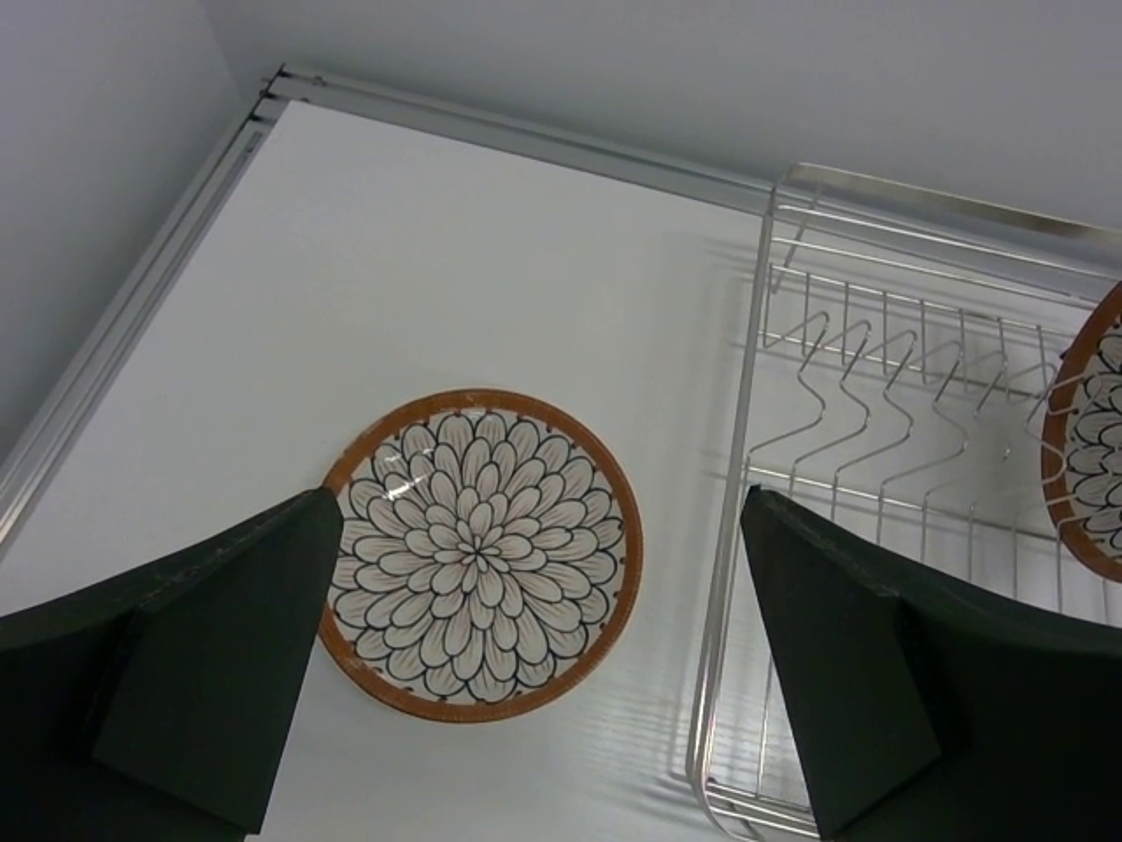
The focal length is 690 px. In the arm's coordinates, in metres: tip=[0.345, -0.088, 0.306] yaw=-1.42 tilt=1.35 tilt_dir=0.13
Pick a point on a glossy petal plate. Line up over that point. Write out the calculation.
Glossy petal plate: pixel (484, 586)
Spot straight below the gripper: (507, 675)
Error right in the picture ≈ -0.015 m
Error up in the picture ≈ 0.054 m
Picture right, in the arm's axes = (cos(yaw), sin(yaw)) = (cos(-1.42), sin(-1.42)) = (0.150, -0.989)
Picture up, in the arm's axes = (-sin(yaw), cos(yaw)) = (0.989, 0.150)
Move = error right × picture right + error up × picture up = -0.015 × (0.150, -0.989) + 0.054 × (0.989, 0.150) = (0.051, 0.023) m
Goal = tip + move = (0.345, -0.088) + (0.051, 0.023) = (0.396, -0.065) m
Length of the move = √(0.051² + 0.023²) = 0.056 m
Lined up before moving (within 0.02 m)? 0.056 ≥ 0.02, so no
